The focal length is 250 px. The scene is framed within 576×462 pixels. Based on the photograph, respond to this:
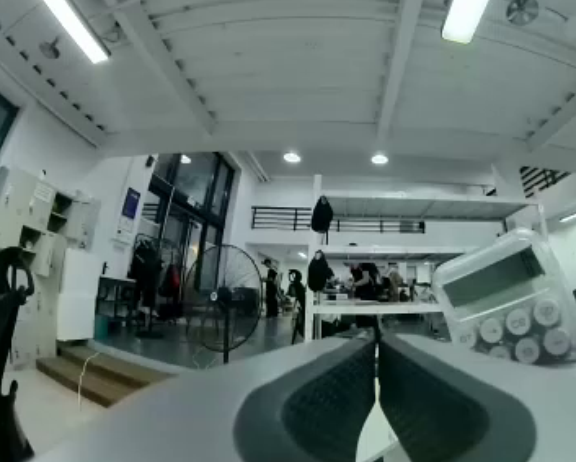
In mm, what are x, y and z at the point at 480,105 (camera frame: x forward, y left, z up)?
(1703, -1771, 1255)

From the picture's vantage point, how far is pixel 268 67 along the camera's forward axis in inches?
76.60

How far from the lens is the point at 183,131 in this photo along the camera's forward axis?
2.959 metres

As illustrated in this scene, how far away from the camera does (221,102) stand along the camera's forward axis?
8.139 ft

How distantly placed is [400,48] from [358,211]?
138.9cm

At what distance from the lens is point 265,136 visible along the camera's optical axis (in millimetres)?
2695

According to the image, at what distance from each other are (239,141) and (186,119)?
2.386 ft

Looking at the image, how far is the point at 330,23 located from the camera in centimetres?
142.0

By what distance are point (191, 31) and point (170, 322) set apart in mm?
4658

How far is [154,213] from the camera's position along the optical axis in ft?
16.804

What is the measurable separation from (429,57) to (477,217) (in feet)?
5.289

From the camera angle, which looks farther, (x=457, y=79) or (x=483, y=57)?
(x=457, y=79)

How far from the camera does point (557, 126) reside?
1390 millimetres

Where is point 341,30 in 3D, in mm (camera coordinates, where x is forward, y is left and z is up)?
(1448, -282, 1445)

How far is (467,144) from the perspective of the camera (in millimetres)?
2158

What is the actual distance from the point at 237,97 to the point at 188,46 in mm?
687

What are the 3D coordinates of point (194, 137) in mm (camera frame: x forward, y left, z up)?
(2921, 1139, 1067)

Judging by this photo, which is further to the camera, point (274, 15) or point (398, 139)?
point (398, 139)

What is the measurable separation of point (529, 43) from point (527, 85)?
19.94 inches

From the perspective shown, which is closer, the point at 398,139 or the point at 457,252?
the point at 457,252

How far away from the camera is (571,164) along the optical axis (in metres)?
1.707
